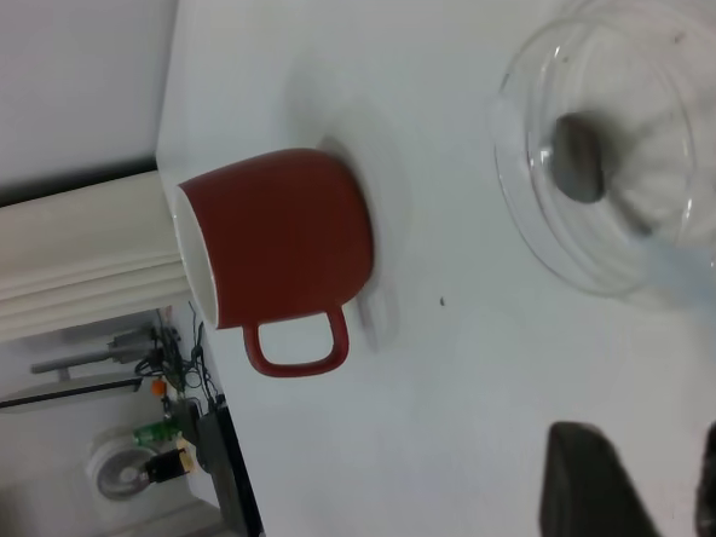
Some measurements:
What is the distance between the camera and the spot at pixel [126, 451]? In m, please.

Roughly 2.618 meters

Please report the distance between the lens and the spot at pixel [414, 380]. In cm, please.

Roughly 38.9 centimeters

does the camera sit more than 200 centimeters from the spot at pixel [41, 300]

No

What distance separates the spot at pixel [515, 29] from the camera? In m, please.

Roughly 0.244 meters

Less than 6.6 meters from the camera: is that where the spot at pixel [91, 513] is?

Yes

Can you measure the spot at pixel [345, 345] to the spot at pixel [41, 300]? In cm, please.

Roughly 62.3 centimeters

